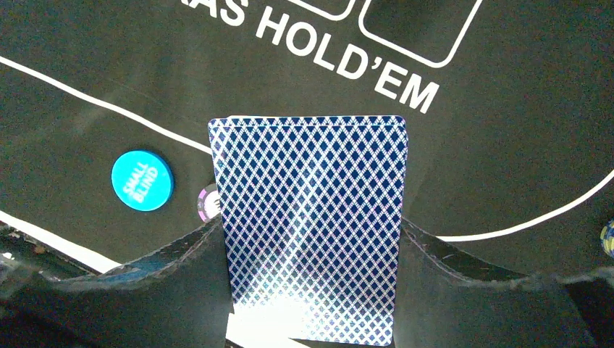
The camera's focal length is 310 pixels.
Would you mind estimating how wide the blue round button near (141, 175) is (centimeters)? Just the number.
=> 5
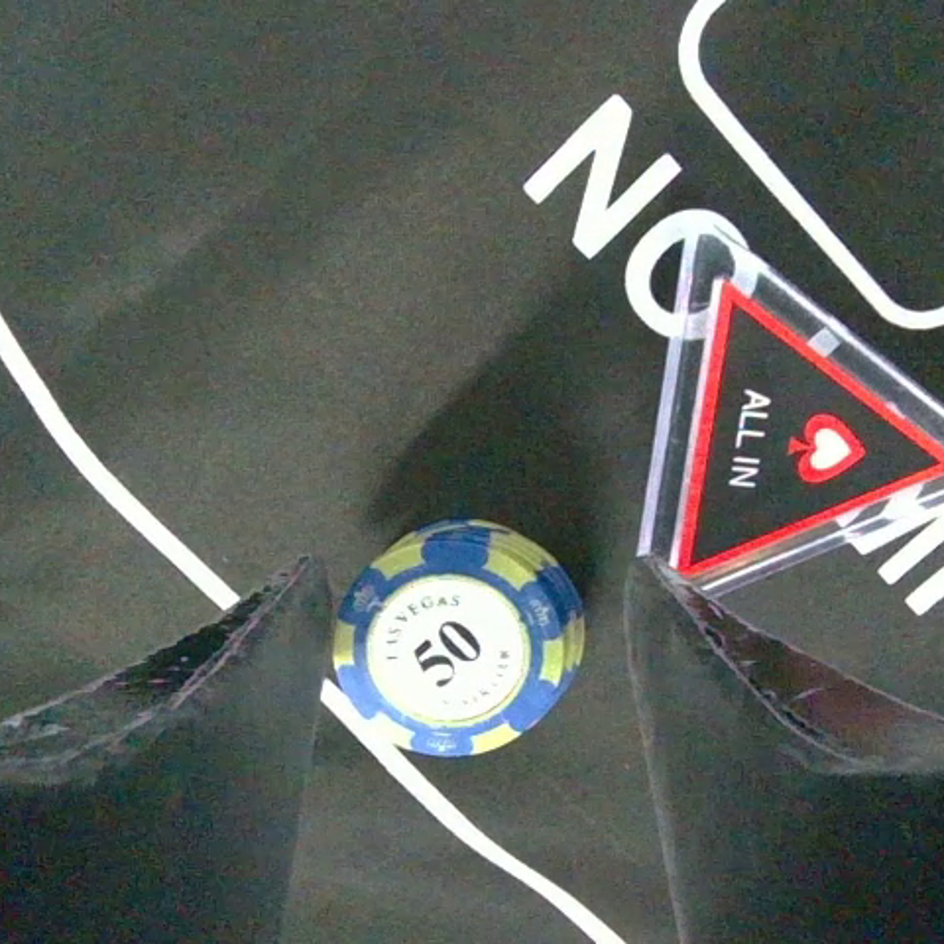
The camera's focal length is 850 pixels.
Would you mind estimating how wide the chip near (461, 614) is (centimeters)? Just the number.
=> 4
